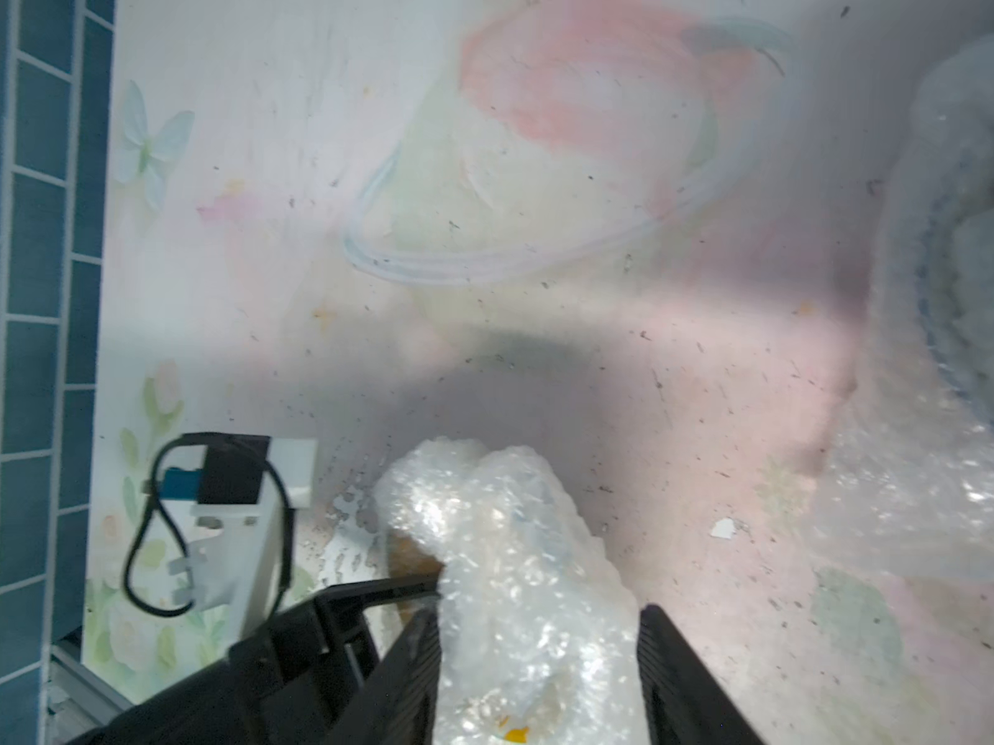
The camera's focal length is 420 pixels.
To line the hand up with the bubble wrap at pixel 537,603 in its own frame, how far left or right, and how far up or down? right 4mm, down 51mm
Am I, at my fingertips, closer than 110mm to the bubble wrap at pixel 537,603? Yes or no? yes
